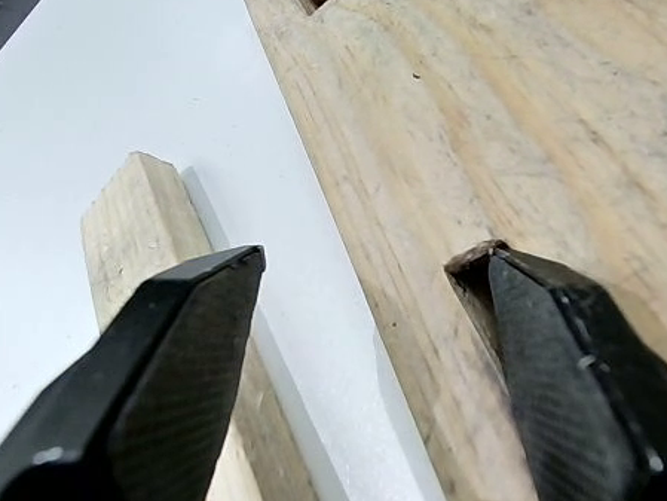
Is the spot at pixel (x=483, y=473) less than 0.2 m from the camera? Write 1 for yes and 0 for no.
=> 1
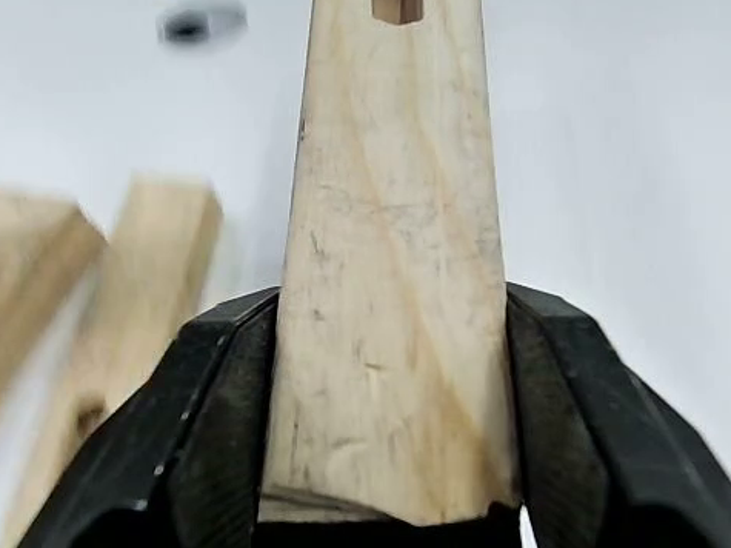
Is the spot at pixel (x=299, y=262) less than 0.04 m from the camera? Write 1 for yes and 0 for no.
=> 0
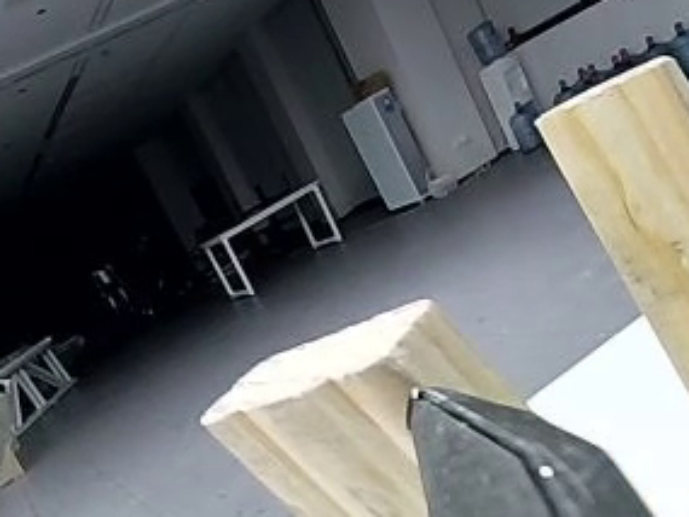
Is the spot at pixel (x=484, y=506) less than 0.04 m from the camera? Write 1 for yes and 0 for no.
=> 0
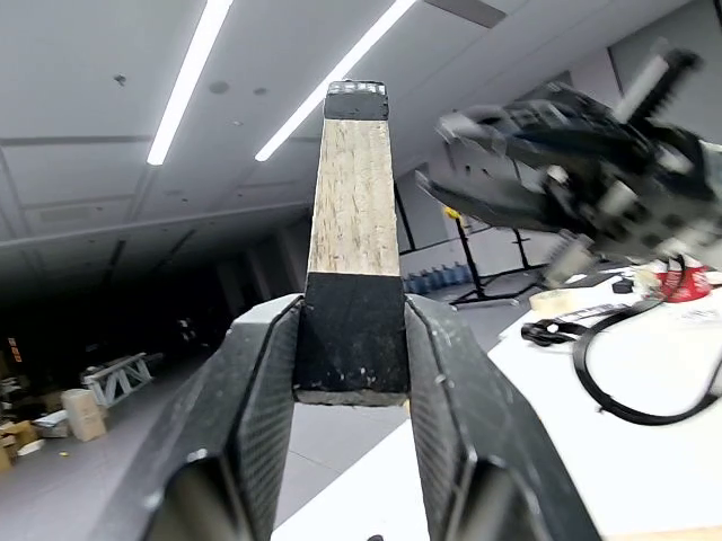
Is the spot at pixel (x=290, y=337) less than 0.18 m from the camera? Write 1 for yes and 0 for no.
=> 1
